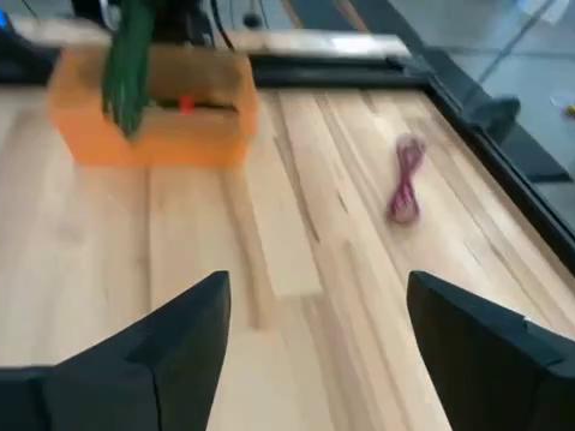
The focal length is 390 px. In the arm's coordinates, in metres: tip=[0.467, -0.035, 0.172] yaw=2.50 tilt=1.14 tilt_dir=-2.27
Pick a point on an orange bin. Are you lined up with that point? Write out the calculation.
Orange bin: at (203, 137)
Where the gripper would land, going straight down: below the picture
Gap right in the picture ~ -0.072 m
Gap up in the picture ~ 0.242 m
Picture right, in the arm's axes = (cos(yaw), sin(yaw)) = (cos(2.50), sin(2.50)) = (-0.801, 0.598)
Picture up, in the arm's axes = (-sin(yaw), cos(yaw)) = (-0.598, -0.801)
Move = gap right * picture right + gap up * picture up = -0.072 * (-0.801, 0.598) + 0.242 * (-0.598, -0.801) = (-0.087, -0.237) m
Goal = tip + move = (0.467, -0.035) + (-0.087, -0.237) = (0.380, -0.272) m
Distance to move = sqrt((-0.087)**2 + (-0.237)**2) = 0.252 m
Lined up (within 0.02 m)? 0.252 >= 0.02, so no
